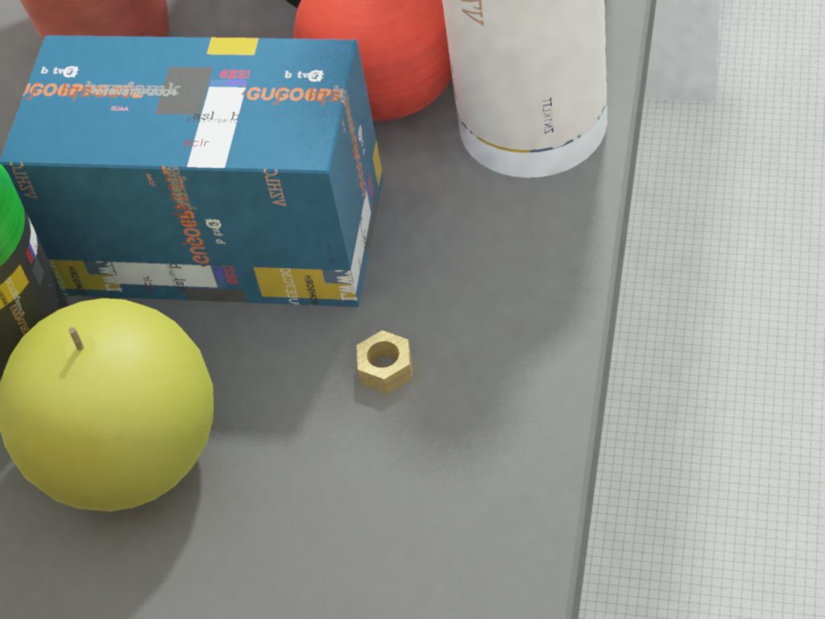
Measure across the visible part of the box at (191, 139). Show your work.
Actual size ~ 10.2 cm
Opposite edges: (188, 300), (194, 37)
Apparent size = sqrt((194 - 188)**2 + (300 - 37)**2) = 263 px
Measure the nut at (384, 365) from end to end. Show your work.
Actual size ~ 2.4 cm
Opposite edges: (382, 330), (386, 392)
Apparent size = sqrt((386 - 382)**2 + (392 - 330)**2) = 62 px
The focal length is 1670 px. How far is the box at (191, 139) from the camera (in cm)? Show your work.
Depth = focal length * actual size / apparent size = 1670 * 10.2 / 263 = 64.8 cm
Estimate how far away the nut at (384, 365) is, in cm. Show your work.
Depth = focal length * actual size / apparent size = 1670 * 2.4 / 62 = 64.6 cm
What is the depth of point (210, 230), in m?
0.619
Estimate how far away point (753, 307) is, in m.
1.487
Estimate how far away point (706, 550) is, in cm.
134.9
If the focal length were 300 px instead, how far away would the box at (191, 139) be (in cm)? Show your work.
Depth = focal length * actual size / apparent size = 300 * 10.2 / 263 = 11.6 cm
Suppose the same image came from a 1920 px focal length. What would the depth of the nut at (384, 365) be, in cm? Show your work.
Depth = focal length * actual size / apparent size = 1920 * 2.4 / 62 = 74.3 cm
